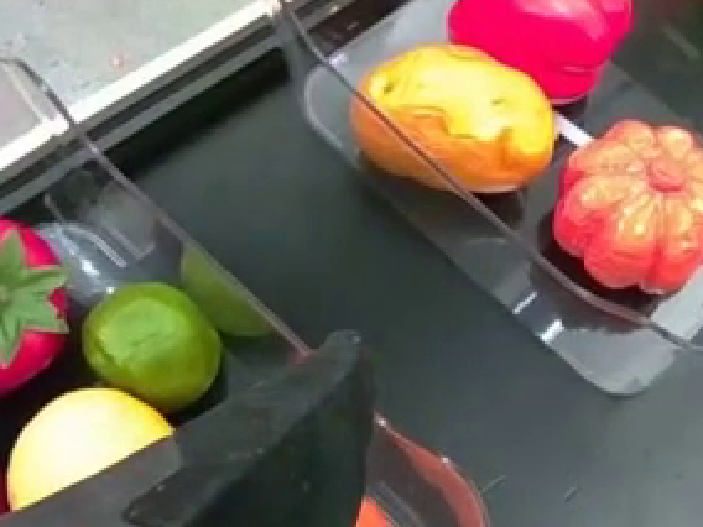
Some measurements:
Euclidean the spot at pixel (221, 199)–the red pepper near (543, 8) (inches)	6.8
range to the yellow-orange fruit near (454, 119) (inches)	13.4
the spot at pixel (320, 290)–the yellow-orange fruit near (454, 119) distance (inches)	3.9
the spot at pixel (102, 147)-the small orange pumpkin near (647, 206) closer to camera	small orange pumpkin near (647, 206)
depth to the red pepper near (543, 8) (inches)	13.8
the spot at pixel (582, 80) distance from the small orange pumpkin near (647, 206) (inches)	3.3
the spot at pixel (320, 290) depth (inches)	14.8
the spot at pixel (221, 199) distance from viewpoint (inches)	15.5
